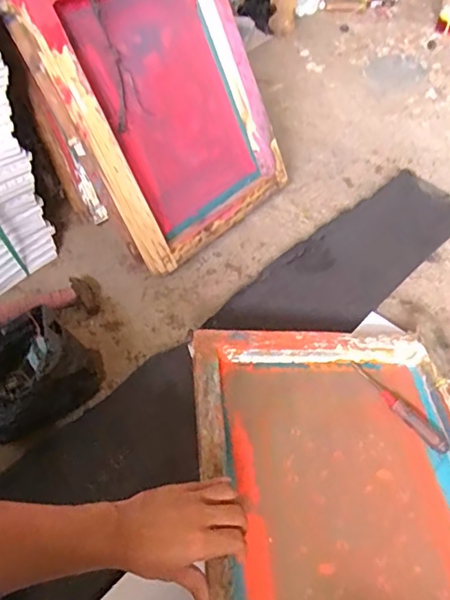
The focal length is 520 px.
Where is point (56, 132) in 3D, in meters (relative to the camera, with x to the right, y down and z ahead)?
(-0.288, -0.286, 0.893)

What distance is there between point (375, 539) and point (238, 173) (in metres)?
0.692

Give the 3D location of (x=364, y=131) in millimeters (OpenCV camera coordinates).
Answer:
(323, -389, 1206)

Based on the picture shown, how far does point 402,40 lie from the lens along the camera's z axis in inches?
58.04

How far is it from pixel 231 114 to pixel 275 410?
1.903ft

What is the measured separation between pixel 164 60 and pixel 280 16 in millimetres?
766

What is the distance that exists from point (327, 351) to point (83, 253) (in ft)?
1.586

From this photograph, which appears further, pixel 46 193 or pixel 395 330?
pixel 46 193

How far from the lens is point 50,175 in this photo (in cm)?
93.1

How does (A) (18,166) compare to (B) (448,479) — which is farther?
(A) (18,166)

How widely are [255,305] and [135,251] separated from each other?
241 millimetres

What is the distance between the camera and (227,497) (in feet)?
1.756

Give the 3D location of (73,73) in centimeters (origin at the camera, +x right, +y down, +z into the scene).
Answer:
(-21.9, -32.7, 75.6)

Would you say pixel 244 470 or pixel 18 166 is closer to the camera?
pixel 244 470

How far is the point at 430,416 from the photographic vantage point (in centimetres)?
72.1

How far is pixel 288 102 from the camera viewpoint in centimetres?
129.3

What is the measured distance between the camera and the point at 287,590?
553 millimetres

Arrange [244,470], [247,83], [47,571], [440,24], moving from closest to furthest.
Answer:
[47,571]
[244,470]
[247,83]
[440,24]

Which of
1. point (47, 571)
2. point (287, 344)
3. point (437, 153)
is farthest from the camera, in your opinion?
point (437, 153)

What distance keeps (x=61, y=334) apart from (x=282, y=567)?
409mm

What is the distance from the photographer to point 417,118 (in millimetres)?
1234

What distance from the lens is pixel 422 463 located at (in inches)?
26.14

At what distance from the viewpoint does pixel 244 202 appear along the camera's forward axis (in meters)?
1.000
